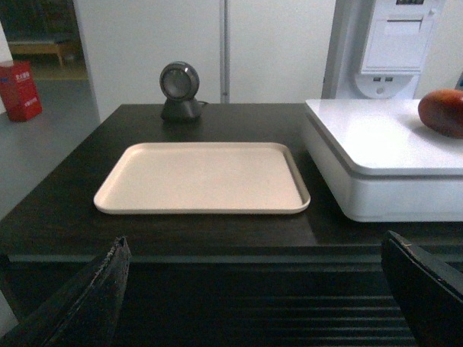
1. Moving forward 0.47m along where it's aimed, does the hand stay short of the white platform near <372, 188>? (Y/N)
N
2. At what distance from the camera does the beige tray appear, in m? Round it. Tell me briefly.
Approximately 0.50m.
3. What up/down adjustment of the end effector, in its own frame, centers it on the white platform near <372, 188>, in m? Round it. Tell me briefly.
It's 0.11m down.
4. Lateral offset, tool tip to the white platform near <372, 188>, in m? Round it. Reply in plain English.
0.16m to the right to line up with the white platform near <372, 188>.
